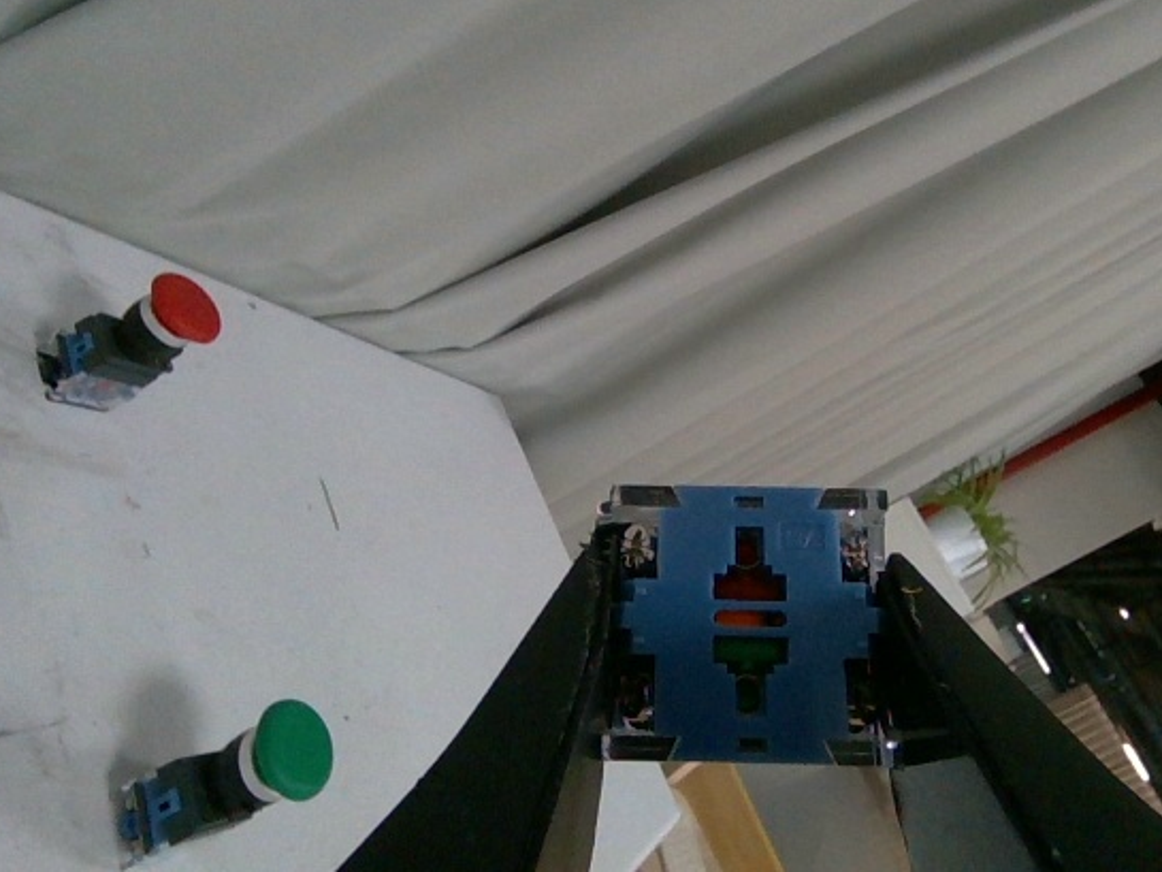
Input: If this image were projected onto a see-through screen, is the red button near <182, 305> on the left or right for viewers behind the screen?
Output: Right.
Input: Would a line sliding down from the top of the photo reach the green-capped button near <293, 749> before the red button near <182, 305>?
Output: No.
